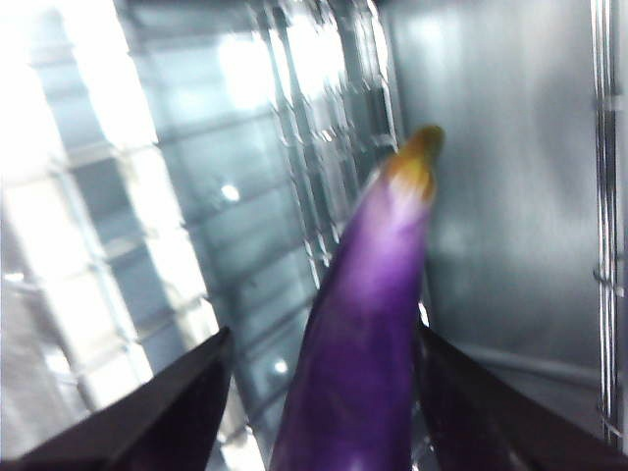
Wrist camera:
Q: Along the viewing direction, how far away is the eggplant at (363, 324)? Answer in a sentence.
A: The depth at the eggplant at (363, 324) is 10.9 centimetres.
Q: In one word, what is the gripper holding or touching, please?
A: Eggplant
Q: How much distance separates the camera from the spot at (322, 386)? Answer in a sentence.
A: Measured from the camera, the spot at (322, 386) is 10.6 centimetres away.
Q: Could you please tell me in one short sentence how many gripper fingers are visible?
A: Two gripper fingers are visible.
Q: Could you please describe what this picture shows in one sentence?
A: A purple toy-like eggplant with a yellowish-green stem end is between two dark gripper fingers, above a metal wire rack or basket.
